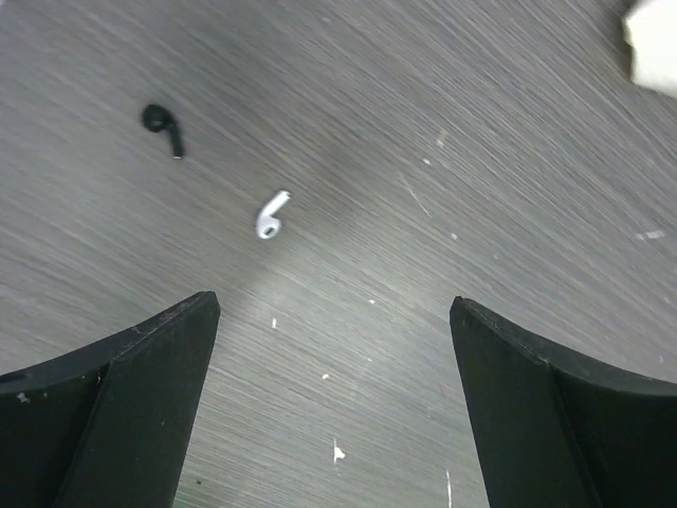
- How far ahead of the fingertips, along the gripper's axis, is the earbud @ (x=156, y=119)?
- about 127 mm
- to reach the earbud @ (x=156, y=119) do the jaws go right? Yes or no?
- no
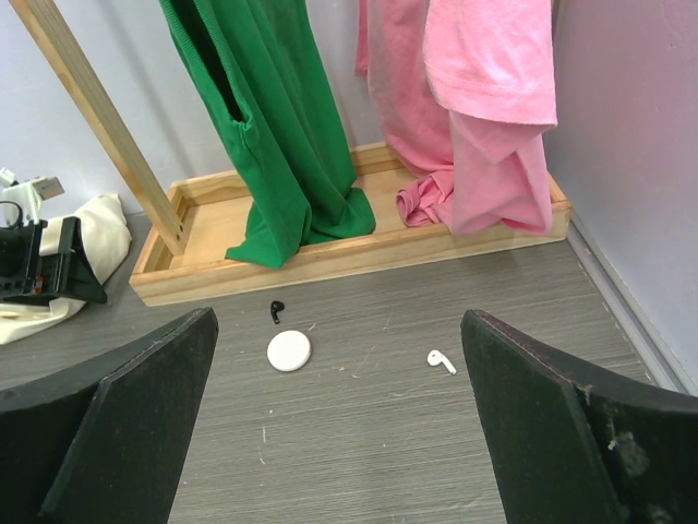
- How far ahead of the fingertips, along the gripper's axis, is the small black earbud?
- about 228 mm
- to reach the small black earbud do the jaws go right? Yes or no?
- no
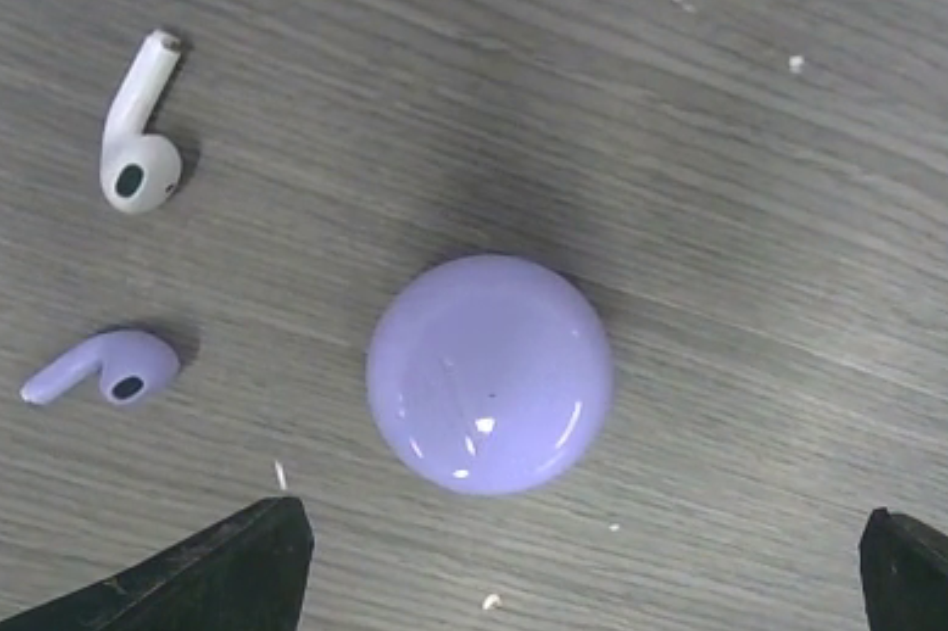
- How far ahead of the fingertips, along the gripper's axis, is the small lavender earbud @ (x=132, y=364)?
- about 41 mm
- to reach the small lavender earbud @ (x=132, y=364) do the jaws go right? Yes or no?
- no
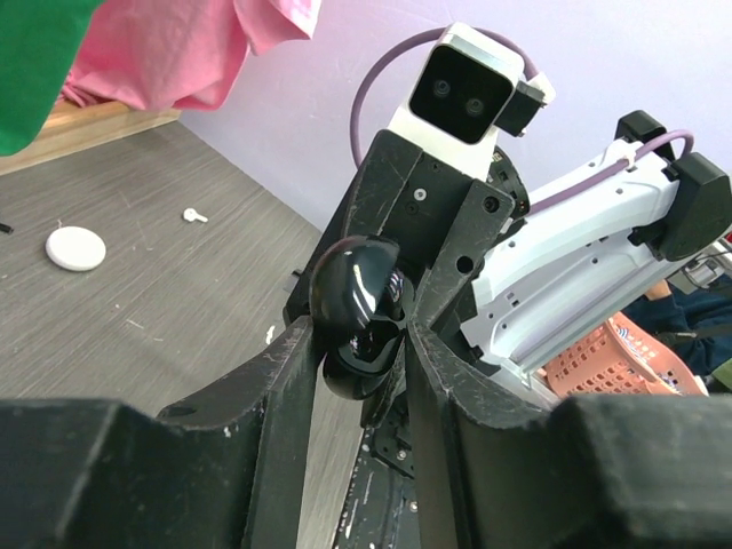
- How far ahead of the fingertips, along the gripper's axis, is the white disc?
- about 210 mm
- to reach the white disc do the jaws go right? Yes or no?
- no
